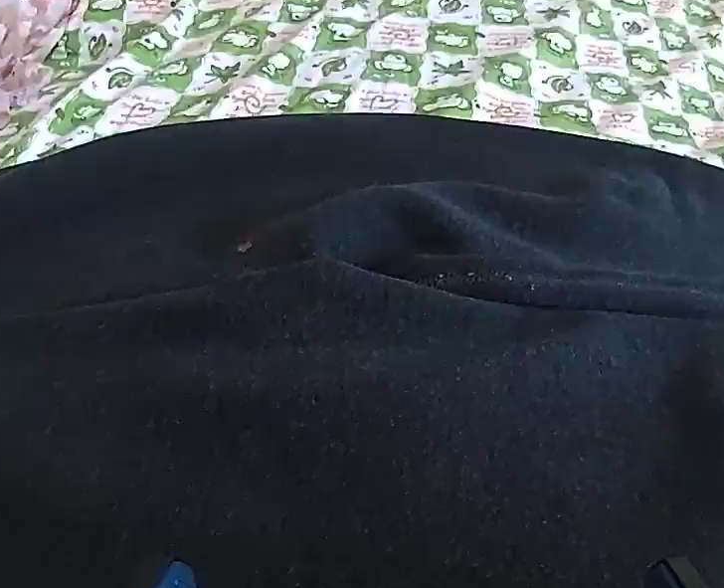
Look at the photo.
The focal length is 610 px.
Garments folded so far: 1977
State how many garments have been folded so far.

So far, 1977 garments have been folded.

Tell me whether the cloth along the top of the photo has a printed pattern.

Yes, the cloth along the top has a printed pattern.

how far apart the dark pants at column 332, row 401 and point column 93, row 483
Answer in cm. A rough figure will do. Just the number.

8

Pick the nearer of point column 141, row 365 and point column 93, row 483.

point column 93, row 483

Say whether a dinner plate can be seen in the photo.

No, there is no dinner plate to be seen.

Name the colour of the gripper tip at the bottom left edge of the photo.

The gripper tip at the bottom left is blue.

